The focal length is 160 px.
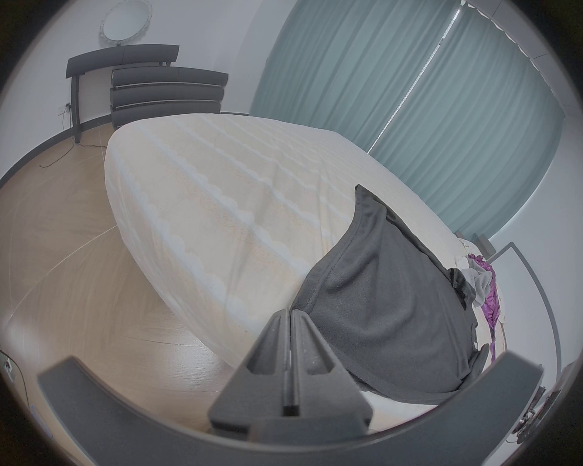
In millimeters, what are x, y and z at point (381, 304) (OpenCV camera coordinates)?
(113, 89, 169)

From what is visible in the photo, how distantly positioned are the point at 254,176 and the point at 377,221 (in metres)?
0.252

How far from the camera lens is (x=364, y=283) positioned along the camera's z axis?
167 mm

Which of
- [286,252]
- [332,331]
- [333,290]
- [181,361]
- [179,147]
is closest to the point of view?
[332,331]

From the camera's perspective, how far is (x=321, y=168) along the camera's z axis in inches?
14.70

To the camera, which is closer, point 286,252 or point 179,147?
point 286,252

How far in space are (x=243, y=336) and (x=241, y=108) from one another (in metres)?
2.422

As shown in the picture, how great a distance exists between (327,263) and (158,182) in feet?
0.741

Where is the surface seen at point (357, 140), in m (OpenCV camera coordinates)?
(0.679, -0.940, 1.394)

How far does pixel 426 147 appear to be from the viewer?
1066 mm

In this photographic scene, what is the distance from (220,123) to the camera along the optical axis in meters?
0.330

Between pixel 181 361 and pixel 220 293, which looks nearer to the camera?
pixel 220 293

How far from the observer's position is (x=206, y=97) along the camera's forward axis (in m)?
1.266

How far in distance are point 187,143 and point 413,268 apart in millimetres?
488

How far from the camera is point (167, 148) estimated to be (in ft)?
0.645

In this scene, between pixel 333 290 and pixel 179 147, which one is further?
pixel 179 147

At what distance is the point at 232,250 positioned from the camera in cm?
14.9

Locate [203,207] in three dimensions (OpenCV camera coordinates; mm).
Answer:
(-99, -29, 164)

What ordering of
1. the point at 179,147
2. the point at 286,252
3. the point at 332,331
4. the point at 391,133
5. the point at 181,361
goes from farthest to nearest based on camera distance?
the point at 391,133 → the point at 181,361 → the point at 179,147 → the point at 286,252 → the point at 332,331

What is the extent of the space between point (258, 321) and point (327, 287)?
6.6 centimetres

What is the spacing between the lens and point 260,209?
19.6 centimetres

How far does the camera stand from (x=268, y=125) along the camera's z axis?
0.480m

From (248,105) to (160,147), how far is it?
221.7 cm
